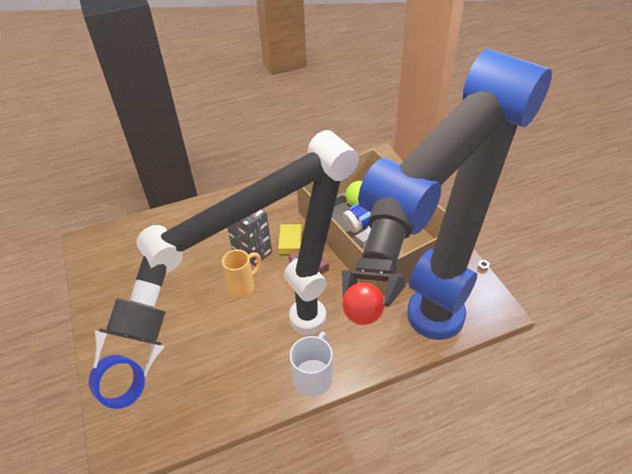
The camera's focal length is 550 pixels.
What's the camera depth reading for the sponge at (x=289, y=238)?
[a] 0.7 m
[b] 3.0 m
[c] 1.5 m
c
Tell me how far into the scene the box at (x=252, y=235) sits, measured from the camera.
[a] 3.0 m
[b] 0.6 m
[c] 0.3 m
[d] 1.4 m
d
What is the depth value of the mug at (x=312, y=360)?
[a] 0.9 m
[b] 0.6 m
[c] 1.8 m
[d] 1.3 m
d
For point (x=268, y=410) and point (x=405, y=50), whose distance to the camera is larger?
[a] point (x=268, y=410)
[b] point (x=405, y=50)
b
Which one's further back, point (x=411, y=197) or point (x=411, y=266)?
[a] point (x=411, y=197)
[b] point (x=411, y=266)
b
